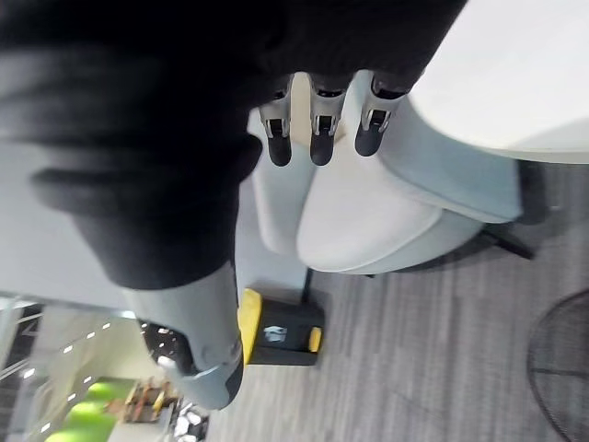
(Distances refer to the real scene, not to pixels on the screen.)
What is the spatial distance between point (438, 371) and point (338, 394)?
52.6 cm

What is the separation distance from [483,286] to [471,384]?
256 mm

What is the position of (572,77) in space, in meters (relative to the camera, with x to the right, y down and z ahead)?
(0.186, -0.099, 0.175)

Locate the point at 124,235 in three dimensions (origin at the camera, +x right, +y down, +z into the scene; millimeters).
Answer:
(-31, 1, 52)

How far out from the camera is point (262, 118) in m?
0.14

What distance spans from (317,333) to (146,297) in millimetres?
1527

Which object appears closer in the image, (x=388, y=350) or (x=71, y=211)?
(x=71, y=211)

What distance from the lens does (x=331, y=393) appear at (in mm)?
1228

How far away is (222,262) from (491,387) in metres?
0.88

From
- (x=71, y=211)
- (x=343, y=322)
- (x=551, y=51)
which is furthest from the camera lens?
(x=343, y=322)

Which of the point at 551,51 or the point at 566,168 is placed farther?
the point at 566,168

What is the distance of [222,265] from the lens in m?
0.07

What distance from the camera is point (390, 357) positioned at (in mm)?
977

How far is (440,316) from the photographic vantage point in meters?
0.85

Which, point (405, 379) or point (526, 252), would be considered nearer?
point (526, 252)

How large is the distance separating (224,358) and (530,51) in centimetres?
29.8

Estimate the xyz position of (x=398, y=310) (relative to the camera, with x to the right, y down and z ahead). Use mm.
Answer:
(402, 289, 1004)

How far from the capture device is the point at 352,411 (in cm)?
107.6

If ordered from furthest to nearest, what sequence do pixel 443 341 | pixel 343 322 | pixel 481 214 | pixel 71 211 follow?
pixel 343 322 → pixel 443 341 → pixel 481 214 → pixel 71 211

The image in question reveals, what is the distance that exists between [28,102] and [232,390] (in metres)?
0.11

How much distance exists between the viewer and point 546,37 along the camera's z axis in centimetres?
19.9

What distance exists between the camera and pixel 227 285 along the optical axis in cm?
6.9

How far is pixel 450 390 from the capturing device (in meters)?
0.76
